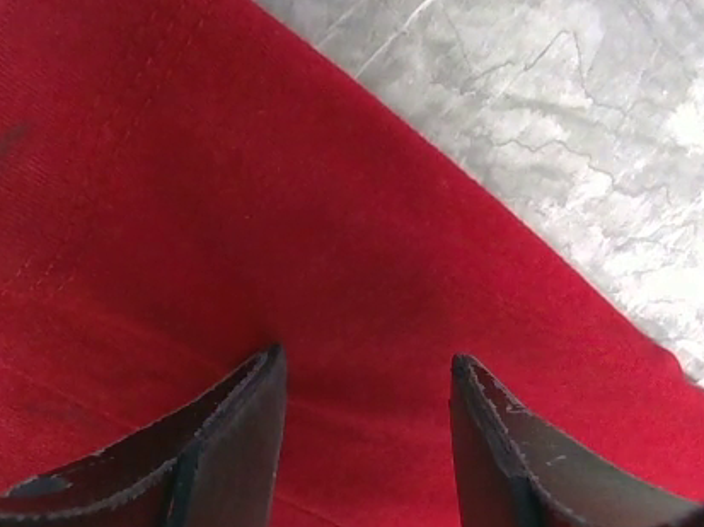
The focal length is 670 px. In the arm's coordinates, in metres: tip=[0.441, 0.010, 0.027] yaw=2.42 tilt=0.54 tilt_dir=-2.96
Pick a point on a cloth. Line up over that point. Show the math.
Cloth: pixel (120, 188)
Going straight down, the gripper lands at: (350, 338)
Gap right in the picture ≈ -0.045 m
Gap up in the picture ≈ 0.042 m
Picture right, in the arm's axes = (cos(yaw), sin(yaw)) = (cos(2.42), sin(2.42)) = (-0.751, 0.661)
Picture up, in the arm's axes = (-sin(yaw), cos(yaw)) = (-0.661, -0.751)
Move = gap right · picture right + gap up · picture up = -0.045 · (-0.751, 0.661) + 0.042 · (-0.661, -0.751) = (0.006, -0.061) m
Goal = tip + move = (0.441, 0.010) + (0.006, -0.061) = (0.447, -0.051) m
Distance to move = √(0.006² + (-0.061)²) = 0.061 m
Lined up already (within 0.02 m)? 0.061 ≥ 0.02, so no
